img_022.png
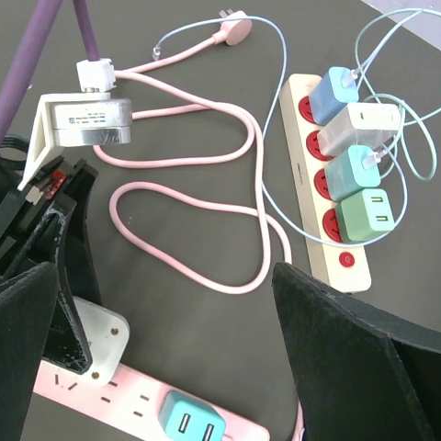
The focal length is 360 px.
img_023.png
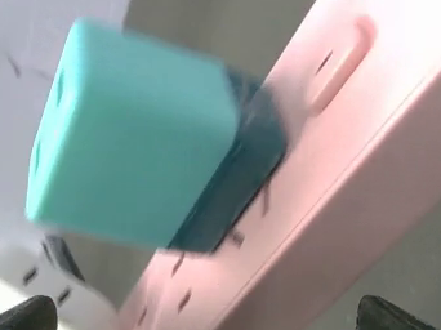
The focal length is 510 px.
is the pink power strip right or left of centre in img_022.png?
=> left
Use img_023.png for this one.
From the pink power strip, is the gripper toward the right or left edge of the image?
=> left
